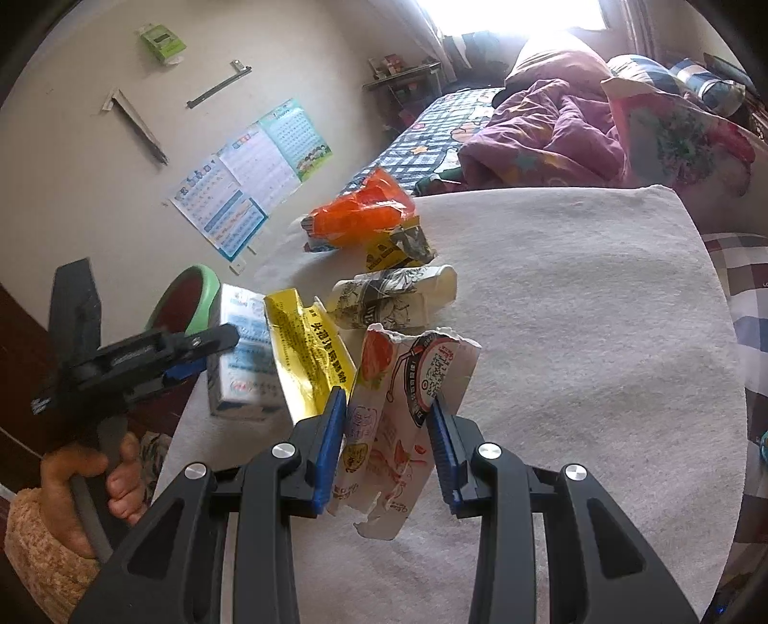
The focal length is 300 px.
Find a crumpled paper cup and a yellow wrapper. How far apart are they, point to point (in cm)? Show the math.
Crumpled paper cup: at (394, 297), depth ≈ 21.1 cm
Yellow wrapper: at (310, 355), depth ≈ 18.4 cm
Difference across the image ≈ 6.7 cm
Depth difference = 21.1 - 18.4 = 2.7 cm
Straight-line distance = √(difference across the image² + depth difference²) = √(6.7² + 2.7²) = 7.2 cm
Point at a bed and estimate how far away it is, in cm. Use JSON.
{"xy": [552, 120], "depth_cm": 67.9}
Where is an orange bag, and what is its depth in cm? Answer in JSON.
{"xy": [360, 216], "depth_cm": 28.4}
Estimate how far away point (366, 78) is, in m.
1.996
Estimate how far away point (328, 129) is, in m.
1.881
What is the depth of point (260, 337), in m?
0.221
